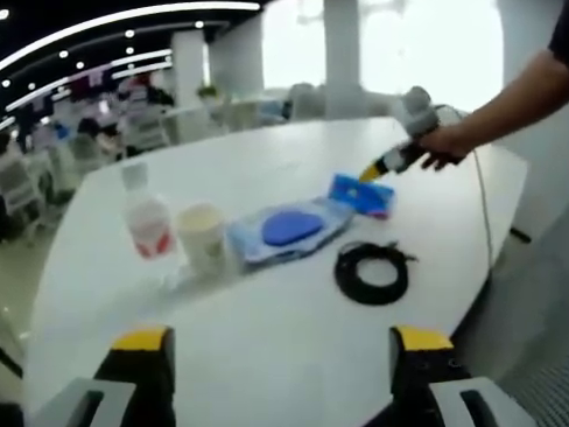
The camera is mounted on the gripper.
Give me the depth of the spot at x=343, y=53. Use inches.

about 105.7 in

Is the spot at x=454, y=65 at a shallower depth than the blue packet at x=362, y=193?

no

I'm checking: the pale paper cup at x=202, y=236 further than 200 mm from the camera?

yes

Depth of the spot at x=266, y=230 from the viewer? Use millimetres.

about 403 mm

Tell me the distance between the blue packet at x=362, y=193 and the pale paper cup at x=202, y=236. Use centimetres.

about 33.2 cm

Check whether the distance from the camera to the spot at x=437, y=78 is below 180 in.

yes

